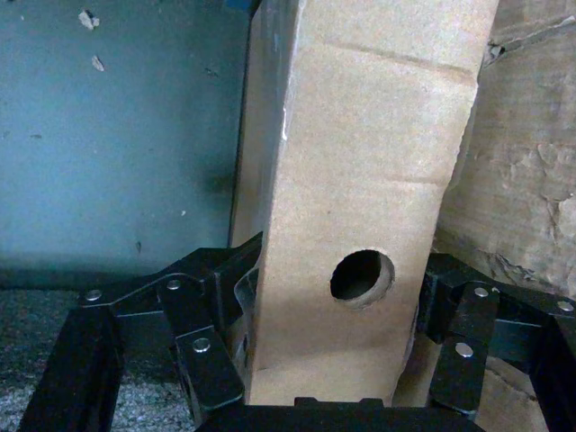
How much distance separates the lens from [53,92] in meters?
0.217

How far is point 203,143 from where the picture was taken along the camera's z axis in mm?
247

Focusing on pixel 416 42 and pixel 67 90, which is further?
pixel 67 90

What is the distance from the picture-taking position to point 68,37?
211 mm

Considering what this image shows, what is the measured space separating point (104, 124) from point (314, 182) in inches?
6.74

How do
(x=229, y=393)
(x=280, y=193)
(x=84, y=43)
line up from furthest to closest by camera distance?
1. (x=84, y=43)
2. (x=280, y=193)
3. (x=229, y=393)

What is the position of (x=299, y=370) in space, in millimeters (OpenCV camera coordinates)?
(4, 48, 121)

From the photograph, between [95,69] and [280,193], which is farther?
[95,69]

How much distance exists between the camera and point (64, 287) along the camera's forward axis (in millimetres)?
248

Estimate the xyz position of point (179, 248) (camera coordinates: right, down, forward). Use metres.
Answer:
(-0.072, 0.022, 0.263)

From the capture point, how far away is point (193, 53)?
23.0 centimetres

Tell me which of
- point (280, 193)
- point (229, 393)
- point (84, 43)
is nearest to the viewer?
point (229, 393)

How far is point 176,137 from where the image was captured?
0.791 ft

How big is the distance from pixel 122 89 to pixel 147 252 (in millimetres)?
101

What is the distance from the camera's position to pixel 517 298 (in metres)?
0.107

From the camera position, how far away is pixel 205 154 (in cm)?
24.9

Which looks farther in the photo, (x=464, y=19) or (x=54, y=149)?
(x=54, y=149)

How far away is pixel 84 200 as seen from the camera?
0.236 m

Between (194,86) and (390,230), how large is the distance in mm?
169

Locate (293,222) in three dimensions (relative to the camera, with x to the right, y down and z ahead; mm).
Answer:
(2, 2, 109)

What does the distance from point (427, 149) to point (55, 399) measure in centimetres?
10.6

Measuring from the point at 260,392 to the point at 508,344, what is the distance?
0.074 meters

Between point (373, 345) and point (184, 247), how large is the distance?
17.1 cm
